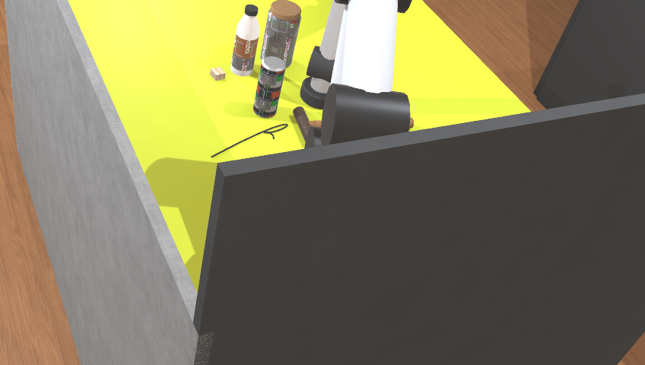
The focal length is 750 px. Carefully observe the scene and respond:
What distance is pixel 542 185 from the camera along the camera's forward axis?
1.02 metres

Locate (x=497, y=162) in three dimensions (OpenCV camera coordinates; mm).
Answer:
(217, -25, 925)

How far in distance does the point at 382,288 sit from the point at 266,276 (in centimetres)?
21.2

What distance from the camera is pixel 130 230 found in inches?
44.31

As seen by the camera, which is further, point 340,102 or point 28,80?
point 28,80

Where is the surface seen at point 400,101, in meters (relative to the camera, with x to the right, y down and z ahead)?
(0.121, -0.126, 1.161)

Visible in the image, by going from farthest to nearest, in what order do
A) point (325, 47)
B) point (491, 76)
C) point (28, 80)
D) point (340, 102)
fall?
point (491, 76) → point (28, 80) → point (325, 47) → point (340, 102)

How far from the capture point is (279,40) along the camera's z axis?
69.14 inches

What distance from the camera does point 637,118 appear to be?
1006mm

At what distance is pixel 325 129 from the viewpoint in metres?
1.19

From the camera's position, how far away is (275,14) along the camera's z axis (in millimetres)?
1721

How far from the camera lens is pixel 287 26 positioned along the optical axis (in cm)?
173.1

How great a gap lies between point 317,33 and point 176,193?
2.393ft

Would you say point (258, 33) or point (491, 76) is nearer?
point (258, 33)

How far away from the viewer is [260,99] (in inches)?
64.34

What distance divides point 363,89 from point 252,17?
1.968 feet

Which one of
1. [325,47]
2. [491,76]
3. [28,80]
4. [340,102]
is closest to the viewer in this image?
[340,102]

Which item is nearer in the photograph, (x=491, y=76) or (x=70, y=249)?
(x=70, y=249)

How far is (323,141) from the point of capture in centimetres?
119.8

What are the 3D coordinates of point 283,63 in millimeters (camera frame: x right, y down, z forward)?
(-84, -255, 1599)

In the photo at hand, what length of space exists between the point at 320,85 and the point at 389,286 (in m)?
0.78

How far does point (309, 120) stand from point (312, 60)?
13.6 centimetres

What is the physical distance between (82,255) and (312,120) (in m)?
0.58
